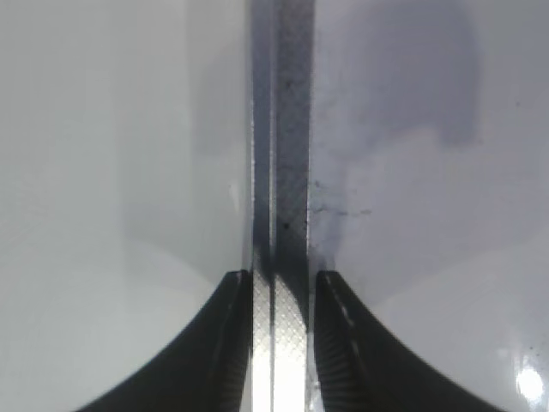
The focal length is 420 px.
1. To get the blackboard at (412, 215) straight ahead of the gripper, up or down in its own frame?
Up.
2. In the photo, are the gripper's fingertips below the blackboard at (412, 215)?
Yes.
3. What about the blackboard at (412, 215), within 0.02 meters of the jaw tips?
No.
